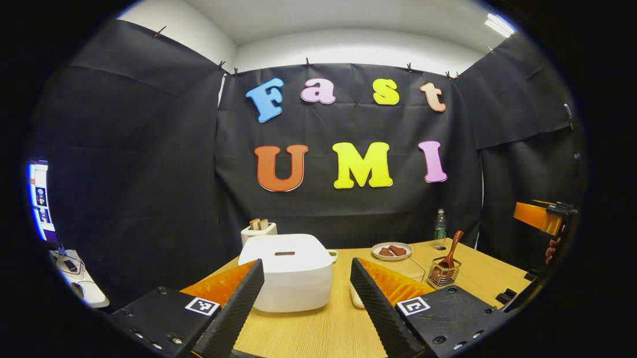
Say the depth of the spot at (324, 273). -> Around 35.3 cm.
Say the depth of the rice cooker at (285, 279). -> Around 32.7 cm.
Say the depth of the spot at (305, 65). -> Around 106.7 cm.
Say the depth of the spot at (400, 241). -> Around 96.5 cm.
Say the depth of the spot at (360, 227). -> Around 97.0 cm.
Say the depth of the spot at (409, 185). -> Around 96.7 cm.
